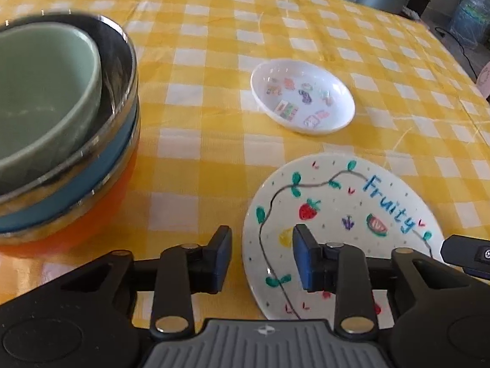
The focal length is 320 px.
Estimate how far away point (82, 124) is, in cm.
11.1
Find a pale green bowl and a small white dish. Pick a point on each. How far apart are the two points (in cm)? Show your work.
Pale green bowl: at (18, 102), depth ≈ 13.8 cm
Small white dish: at (305, 98), depth ≈ 29.3 cm
Difference across the image ≈ 18.1 cm
Depth difference = 29.3 − 13.8 = 15.5 cm
Distance = √(difference across the image² + depth difference²) = √(18.1² + 15.5²) = 23.8 cm
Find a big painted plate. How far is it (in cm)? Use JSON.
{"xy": [347, 200], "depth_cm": 21.5}
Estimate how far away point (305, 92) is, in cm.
29.8
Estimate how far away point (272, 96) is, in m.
0.28
